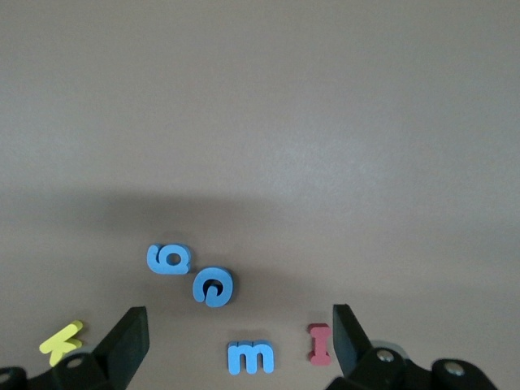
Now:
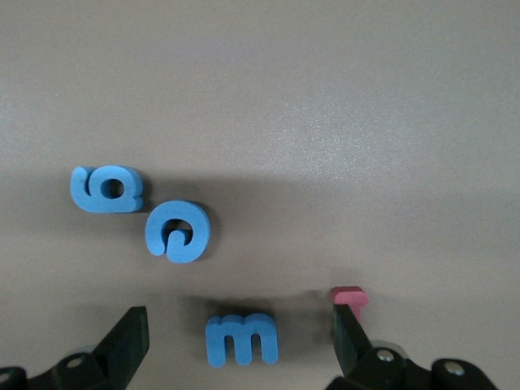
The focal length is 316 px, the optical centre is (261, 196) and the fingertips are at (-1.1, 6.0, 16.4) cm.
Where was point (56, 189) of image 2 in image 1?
[136, 257]
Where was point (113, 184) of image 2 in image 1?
[174, 256]
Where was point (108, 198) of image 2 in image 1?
[170, 265]
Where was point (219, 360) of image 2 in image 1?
[236, 370]
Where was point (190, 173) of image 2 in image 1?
[222, 249]
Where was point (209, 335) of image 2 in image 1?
[230, 353]
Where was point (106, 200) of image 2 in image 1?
[169, 266]
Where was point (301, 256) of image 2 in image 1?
[290, 303]
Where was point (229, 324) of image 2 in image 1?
[243, 346]
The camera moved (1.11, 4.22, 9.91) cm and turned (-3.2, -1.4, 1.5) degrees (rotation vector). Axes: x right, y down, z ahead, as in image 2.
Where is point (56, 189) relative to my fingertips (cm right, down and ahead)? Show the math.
Same point in image 1: (136, 257)
Lens distortion: small
With the camera's turn undone = (136, 257) rotated by (3.2, 1.4, -1.5) degrees = (147, 241)
Disparity in x = 147 − 56 = 91 px
Pixels from centre = 147 − 261 = -114 px
Depth = (focal length × move right − pixels from centre × move ahead) / disparity = (316 × 1.11 − (-114) × 9.91) / 91 = (350.76 − (-1129.74)) / 91 = 1480.5 / 91 = 16.3 cm
Right of the camera = (x − centre x) × depth / focal length = (56 − 261) × 16.3 / 316 = -10.6 cm
Down from the camera = (y − centre y) × depth / focal length = (189 − 196) × 16.3 / 316 = -0.4 cm
Offset = (right, down, depth) − fingertips = (-10.6, -0.4, 16.3) − (-1.1, 6.0, 16.4) = (-9.5, -6.4, -0.1) cm
Between the fingers? no
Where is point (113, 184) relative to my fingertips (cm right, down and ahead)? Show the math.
Same point in image 1: (174, 256)
Lens distortion: small
With the camera's turn undone = (174, 256) rotated by (3.2, 1.4, -1.5) degrees = (184, 240)
Disparity in x = 184 − 113 = 71 px
Pixels from centre = 184 − 261 = -77 px
Depth = (focal length × move right − pixels from centre × move ahead) / disparity = (316 × 1.11 − (-77) × 9.91) / 71 = (350.76 − (-763.07)) / 71 = 1113.83 / 71 = 15.7 cm
Right of the camera = (x − centre x) × depth / focal length = (113 − 261) × 15.7 / 316 = -7.4 cm
Down from the camera = (y − centre y) × depth / focal length = (184 − 196) × 15.7 / 316 = -0.6 cm
Offset = (right, down, depth) − fingertips = (-7.4, -0.6, 15.7) − (-1.1, 6.0, 16.4) = (-6.3, -6.6, -0.7) cm
Between the fingers? no
